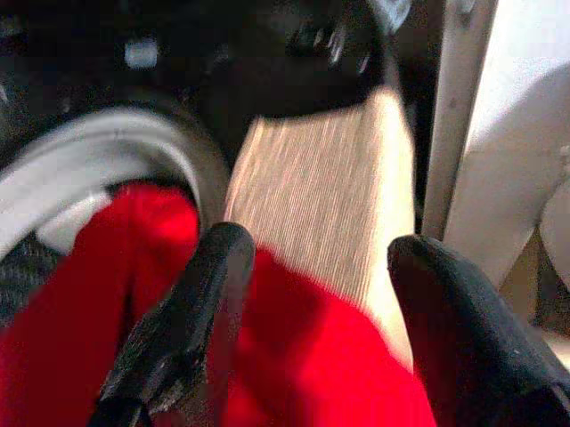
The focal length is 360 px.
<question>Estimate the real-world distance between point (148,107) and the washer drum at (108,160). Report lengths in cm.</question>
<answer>Roughly 12.1 centimeters.</answer>
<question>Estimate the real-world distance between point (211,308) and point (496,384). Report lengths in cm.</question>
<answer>Roughly 4.9 centimeters.</answer>
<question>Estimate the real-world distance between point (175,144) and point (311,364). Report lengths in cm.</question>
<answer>Roughly 34.7 centimeters.</answer>
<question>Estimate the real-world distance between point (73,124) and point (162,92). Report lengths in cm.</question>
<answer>Roughly 13.1 centimeters.</answer>
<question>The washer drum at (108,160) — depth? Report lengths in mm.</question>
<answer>It's roughly 470 millimeters from the lens.</answer>
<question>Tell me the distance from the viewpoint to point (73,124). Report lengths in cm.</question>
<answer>Approximately 41.9 centimeters.</answer>
